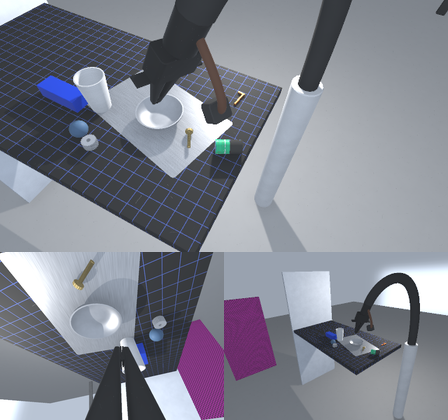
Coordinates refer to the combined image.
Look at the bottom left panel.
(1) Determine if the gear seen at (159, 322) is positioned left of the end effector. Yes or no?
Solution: No.
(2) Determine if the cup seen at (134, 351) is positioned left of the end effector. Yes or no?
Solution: No.
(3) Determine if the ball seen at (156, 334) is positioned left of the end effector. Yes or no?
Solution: No.
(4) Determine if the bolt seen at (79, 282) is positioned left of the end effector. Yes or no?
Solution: Yes.
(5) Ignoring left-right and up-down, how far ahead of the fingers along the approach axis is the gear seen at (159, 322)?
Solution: 6.0 inches.
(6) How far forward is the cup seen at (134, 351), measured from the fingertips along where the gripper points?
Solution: 5.6 inches.
